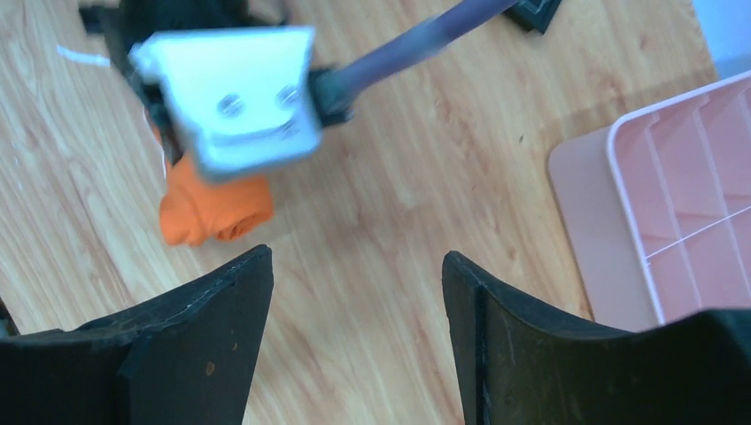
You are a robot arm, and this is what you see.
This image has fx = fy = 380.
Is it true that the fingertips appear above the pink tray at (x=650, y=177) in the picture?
No.
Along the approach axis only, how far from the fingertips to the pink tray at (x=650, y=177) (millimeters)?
189 mm more.
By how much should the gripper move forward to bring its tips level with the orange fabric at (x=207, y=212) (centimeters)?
Estimated 6.5 cm.
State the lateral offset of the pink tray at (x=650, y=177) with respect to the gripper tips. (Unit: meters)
Roughly 0.288 m to the right.
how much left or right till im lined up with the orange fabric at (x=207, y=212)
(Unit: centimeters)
It's 9.4 cm to the left.
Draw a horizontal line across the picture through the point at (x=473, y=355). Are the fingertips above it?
Yes.
